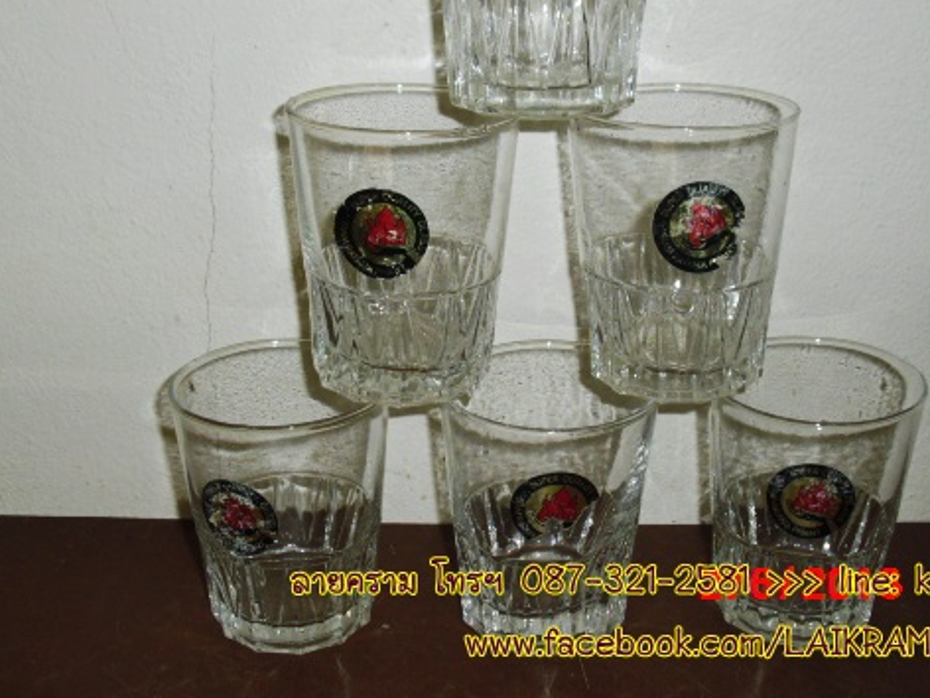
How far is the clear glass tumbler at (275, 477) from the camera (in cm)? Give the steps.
Edge pixels: (285, 338), (285, 654)
Real size ≈ 7.9 cm
Apparent size = 654 - 338 = 316 px
Focal length ≈ 1310 px
Distance = focal length × real size / apparent size = 1310 × 7.9 / 316 = 32.8 cm
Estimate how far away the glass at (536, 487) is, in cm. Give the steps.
Edge pixels: (545, 340), (545, 632)
Real size ≈ 7.3 cm
Apparent size = 632 - 340 = 292 px
Distance = focal length × real size / apparent size = 1310 × 7.3 / 292 = 32.8 cm
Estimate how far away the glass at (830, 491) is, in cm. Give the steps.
Edge pixels: (798, 338), (798, 644)
Real size ≈ 7.7 cm
Apparent size = 644 - 338 = 306 px
Distance = focal length × real size / apparent size = 1310 × 7.7 / 306 = 33.0 cm
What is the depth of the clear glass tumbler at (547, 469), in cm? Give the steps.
Edge pixels: (540, 340), (540, 634)
Real size ≈ 7.3 cm
Apparent size = 634 - 340 = 294 px
Distance = focal length × real size / apparent size = 1310 × 7.3 / 294 = 32.5 cm
